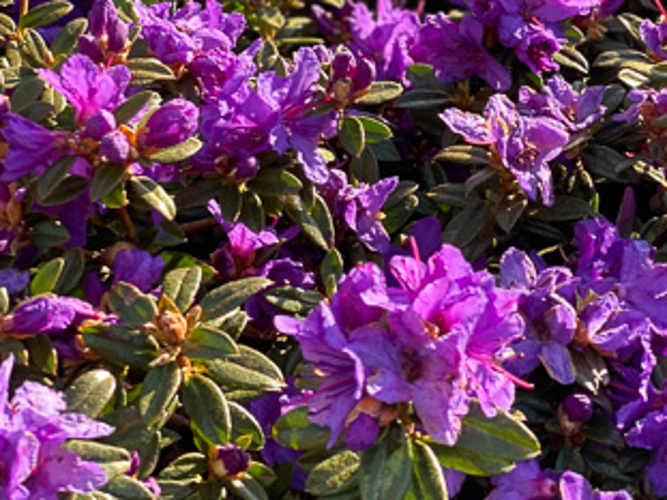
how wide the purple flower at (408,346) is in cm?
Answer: 5
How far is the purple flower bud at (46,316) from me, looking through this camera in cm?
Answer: 56
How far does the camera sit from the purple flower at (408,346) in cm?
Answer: 54
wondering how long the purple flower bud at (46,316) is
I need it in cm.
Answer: 2
